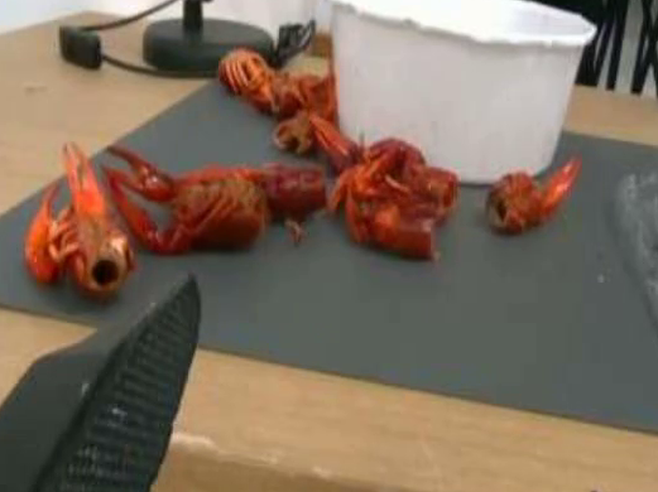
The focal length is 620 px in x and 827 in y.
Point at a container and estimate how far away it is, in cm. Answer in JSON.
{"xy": [457, 71], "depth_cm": 42.6}
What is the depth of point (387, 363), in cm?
27.8
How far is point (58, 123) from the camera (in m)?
0.488
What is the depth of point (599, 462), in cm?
24.1
